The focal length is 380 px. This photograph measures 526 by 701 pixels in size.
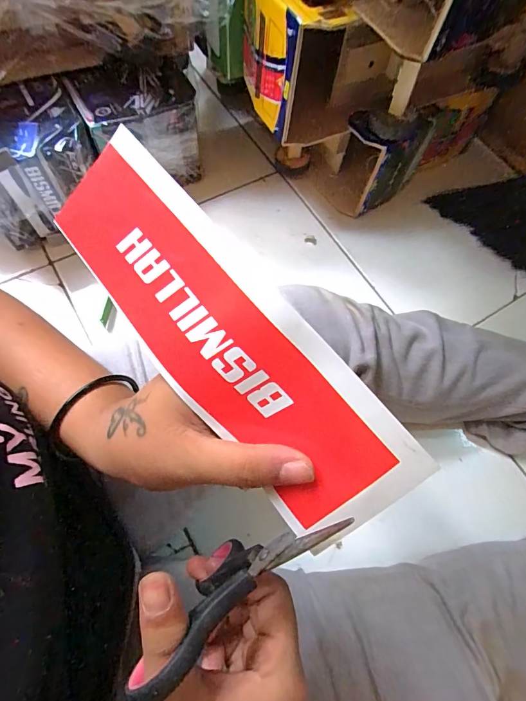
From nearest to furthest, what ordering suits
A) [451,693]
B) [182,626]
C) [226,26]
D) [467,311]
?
[182,626] → [451,693] → [226,26] → [467,311]

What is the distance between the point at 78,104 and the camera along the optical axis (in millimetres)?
488

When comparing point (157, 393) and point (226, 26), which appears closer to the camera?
point (157, 393)

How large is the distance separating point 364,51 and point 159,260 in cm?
47.2

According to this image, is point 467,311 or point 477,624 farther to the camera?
point 467,311

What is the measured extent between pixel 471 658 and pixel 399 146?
57.5 cm

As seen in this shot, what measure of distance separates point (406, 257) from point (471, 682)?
523 millimetres

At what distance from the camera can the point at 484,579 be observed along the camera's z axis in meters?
0.357

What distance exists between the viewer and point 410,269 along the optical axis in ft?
1.977

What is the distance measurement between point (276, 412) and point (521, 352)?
0.440m

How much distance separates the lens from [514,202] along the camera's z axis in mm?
609

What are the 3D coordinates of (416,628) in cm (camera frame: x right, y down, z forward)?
(12.6, 22.9, 30.9)

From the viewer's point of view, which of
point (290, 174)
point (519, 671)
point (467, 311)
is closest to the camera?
point (519, 671)

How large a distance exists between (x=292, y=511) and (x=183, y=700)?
0.265 ft

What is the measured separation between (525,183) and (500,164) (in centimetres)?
19.8

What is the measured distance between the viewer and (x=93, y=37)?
18.61 inches

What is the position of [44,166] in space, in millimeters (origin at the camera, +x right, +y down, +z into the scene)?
(-266, -223, 456)

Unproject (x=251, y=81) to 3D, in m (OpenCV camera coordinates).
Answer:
(-0.016, -0.388, 0.541)

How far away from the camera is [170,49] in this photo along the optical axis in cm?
50.6

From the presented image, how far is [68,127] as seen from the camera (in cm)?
46.4

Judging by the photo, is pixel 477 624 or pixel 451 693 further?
pixel 477 624

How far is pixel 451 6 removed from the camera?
32.0 cm

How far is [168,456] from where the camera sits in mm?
162
